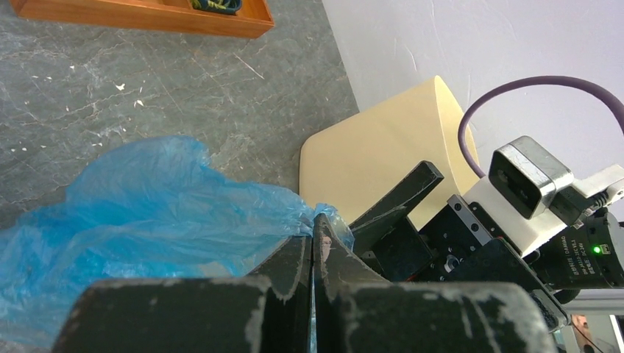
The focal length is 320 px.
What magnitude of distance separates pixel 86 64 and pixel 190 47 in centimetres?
14.7

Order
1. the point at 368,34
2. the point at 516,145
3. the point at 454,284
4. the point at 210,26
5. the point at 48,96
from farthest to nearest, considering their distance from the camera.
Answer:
1. the point at 368,34
2. the point at 210,26
3. the point at 48,96
4. the point at 516,145
5. the point at 454,284

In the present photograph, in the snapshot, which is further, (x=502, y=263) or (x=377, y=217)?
(x=377, y=217)

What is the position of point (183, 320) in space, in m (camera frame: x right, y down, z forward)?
(-0.013, 0.014, 0.030)

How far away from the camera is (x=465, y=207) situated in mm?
240

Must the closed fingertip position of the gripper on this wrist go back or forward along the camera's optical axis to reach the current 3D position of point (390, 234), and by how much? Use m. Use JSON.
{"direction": "forward", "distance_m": 0.129}

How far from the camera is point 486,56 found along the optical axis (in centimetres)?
70.8

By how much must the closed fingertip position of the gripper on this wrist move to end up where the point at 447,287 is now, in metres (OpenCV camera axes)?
(0.015, -0.007, -0.116)

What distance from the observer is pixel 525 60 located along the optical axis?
67.2 centimetres

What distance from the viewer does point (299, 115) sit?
627 millimetres

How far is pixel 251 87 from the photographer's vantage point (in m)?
0.535

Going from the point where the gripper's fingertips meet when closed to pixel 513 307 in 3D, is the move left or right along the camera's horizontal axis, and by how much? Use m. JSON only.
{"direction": "right", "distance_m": 0.021}

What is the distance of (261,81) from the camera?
1.837 feet

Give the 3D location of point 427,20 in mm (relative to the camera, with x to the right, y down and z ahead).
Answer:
(264, -375, 752)

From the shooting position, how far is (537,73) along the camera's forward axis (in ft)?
2.187

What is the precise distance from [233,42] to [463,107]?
54.0cm

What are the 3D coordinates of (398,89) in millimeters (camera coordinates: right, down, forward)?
(211, -228, 822)

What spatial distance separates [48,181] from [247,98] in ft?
0.979

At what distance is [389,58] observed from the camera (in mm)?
816

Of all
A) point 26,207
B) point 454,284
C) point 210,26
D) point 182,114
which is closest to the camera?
point 454,284

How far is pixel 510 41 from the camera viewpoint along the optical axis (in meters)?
0.679

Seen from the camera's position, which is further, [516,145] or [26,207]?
[26,207]

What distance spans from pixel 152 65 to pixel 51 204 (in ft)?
0.673

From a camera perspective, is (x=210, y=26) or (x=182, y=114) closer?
(x=182, y=114)

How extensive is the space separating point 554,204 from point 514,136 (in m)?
0.604

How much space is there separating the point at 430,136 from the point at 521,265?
0.244 m

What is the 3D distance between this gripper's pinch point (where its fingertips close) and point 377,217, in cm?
11.3
